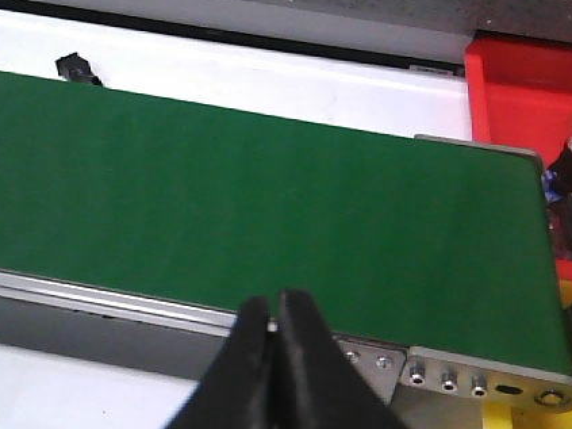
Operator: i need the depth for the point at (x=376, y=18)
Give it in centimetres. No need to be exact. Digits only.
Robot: 54
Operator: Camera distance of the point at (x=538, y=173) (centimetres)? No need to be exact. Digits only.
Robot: 40
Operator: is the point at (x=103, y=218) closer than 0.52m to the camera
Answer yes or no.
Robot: Yes.
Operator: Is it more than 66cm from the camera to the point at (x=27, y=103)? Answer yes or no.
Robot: No.
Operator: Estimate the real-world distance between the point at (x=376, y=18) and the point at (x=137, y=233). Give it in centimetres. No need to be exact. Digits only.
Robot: 30
